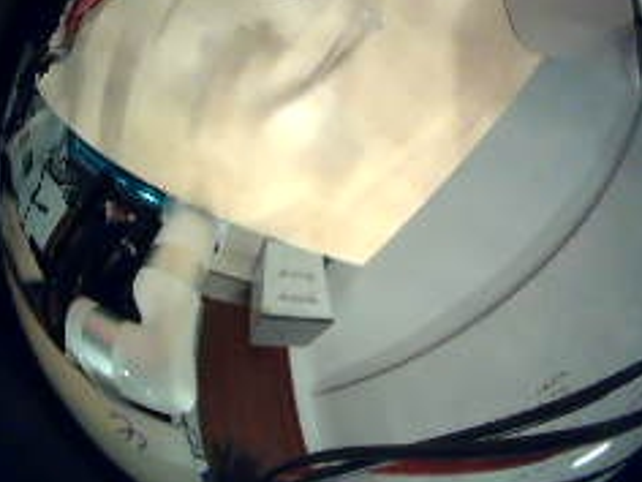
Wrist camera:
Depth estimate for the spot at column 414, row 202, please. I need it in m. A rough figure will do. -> 0.35 metres
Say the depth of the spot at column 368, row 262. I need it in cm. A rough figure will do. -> 112 centimetres
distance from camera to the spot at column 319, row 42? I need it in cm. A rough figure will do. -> 16 centimetres
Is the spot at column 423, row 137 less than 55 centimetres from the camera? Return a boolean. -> true
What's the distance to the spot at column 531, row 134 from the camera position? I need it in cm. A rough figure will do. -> 42 centimetres
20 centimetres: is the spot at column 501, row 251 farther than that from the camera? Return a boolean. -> true
